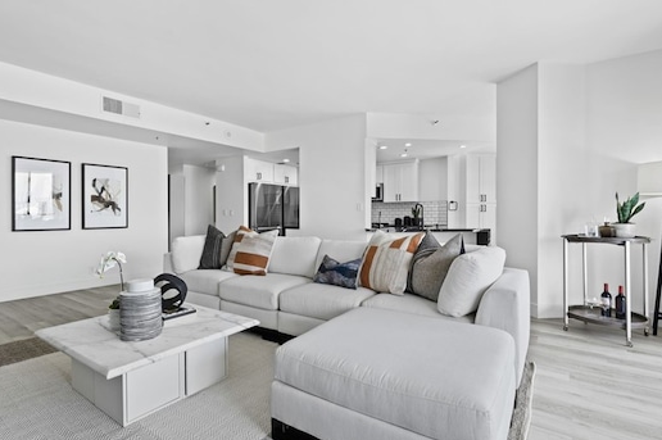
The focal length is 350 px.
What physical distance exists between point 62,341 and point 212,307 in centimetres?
153

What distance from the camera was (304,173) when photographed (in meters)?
5.91

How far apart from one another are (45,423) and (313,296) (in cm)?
170

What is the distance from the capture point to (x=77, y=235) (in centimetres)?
467

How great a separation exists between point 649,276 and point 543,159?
1.44 meters

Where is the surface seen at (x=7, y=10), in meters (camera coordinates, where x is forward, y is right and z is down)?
(2.37, -2.36, -1.53)

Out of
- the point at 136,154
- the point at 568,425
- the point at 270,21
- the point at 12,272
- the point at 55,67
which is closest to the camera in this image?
the point at 568,425

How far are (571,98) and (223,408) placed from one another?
164 inches

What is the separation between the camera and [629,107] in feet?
12.0

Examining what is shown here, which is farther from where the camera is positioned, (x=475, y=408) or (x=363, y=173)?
(x=363, y=173)

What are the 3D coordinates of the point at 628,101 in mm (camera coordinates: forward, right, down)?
(3652, 2830, -1136)

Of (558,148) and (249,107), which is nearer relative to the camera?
(558,148)

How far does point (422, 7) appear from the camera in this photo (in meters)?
2.64

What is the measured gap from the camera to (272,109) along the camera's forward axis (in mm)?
5048

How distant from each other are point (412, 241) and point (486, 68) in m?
2.24

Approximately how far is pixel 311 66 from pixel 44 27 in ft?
7.53

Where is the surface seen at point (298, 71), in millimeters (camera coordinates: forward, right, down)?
(3733, -363, -1585)

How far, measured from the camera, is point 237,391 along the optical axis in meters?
2.03

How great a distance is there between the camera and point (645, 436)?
1.81m

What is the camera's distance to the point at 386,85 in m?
4.26

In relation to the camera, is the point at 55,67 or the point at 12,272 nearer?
the point at 55,67

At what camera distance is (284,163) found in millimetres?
7792

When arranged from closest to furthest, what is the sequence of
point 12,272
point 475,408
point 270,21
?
point 475,408
point 270,21
point 12,272
